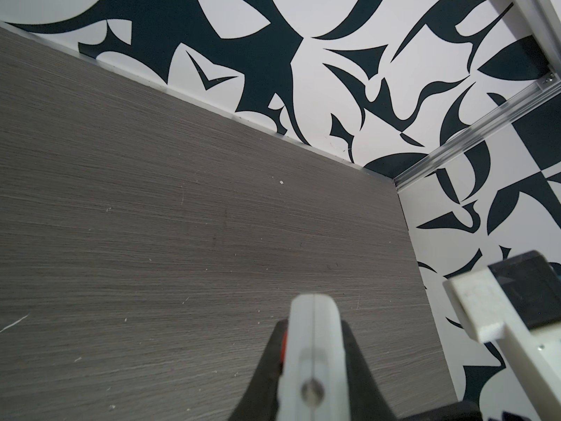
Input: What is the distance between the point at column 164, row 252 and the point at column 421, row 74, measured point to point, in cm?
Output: 53.6 centimeters
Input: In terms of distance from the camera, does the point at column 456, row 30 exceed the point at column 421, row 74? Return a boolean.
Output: false
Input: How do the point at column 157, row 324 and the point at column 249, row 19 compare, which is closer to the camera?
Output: the point at column 157, row 324
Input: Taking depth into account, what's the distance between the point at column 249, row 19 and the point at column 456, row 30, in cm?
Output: 35.2 centimeters
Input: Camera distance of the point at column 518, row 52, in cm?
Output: 38.4 centimeters
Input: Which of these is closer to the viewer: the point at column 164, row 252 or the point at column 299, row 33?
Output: the point at column 164, row 252
